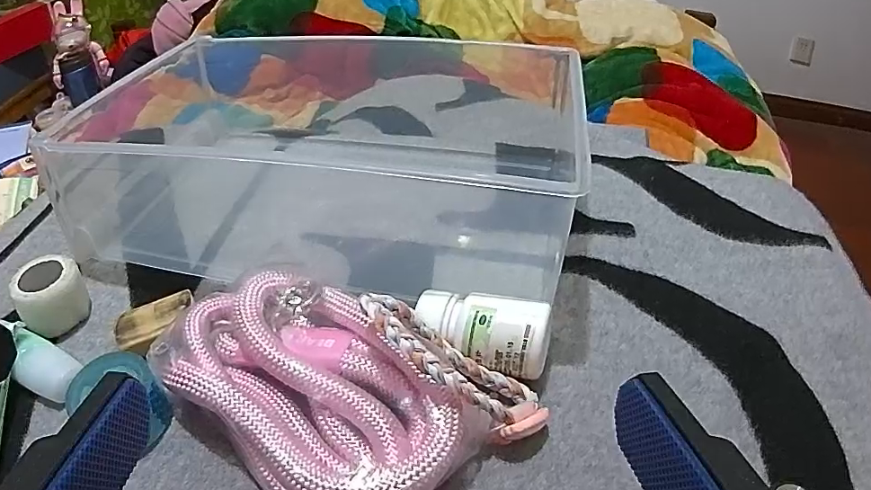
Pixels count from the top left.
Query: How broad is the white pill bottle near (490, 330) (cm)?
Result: Around 2.3 cm, I'd say.
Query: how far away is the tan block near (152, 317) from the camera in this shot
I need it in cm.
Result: Its depth is about 22.8 cm.
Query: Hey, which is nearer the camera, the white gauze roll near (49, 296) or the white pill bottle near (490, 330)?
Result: That would be the white pill bottle.
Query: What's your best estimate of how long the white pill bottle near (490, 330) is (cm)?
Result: 4.4 cm or so.
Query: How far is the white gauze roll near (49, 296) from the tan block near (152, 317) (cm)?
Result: ~5.3 cm
